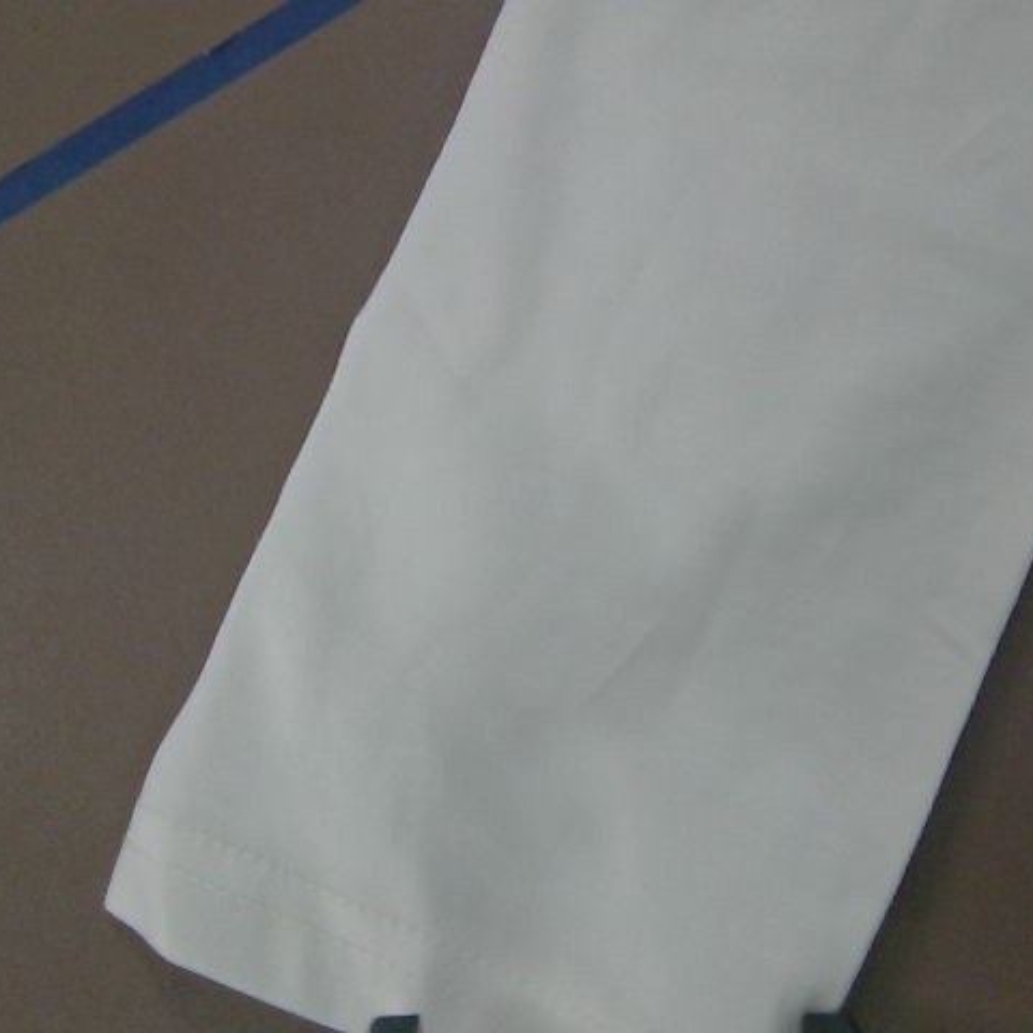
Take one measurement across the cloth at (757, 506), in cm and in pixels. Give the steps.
Real size ≈ 12.5 cm
Edges: (349, 336), (1007, 610)
Size in pixels = √((1007 − 349)² + (610 − 336)²) = 713 px
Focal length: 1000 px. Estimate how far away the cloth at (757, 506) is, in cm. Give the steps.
Depth = focal length × real size / size in pixels = 1000 × 12.5 / 713 = 17.5 cm
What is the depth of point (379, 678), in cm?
17.3
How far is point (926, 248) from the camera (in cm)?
17.9
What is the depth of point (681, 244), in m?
0.185
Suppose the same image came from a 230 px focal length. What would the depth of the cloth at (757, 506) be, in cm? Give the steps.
Depth = focal length × real size / size in pixels = 230 × 12.5 / 713 = 4.0 cm
